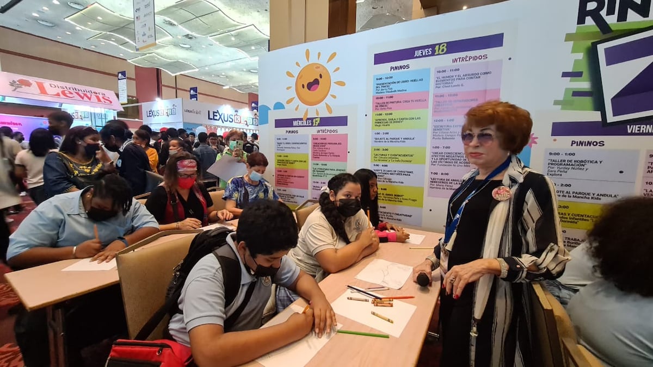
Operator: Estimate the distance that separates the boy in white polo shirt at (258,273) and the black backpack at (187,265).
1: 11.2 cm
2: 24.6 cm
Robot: 2
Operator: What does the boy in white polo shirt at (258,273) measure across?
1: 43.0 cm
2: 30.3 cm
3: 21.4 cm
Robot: 1
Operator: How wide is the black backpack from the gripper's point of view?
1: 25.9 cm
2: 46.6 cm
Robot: 1
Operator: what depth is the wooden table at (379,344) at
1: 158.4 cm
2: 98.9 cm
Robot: 2
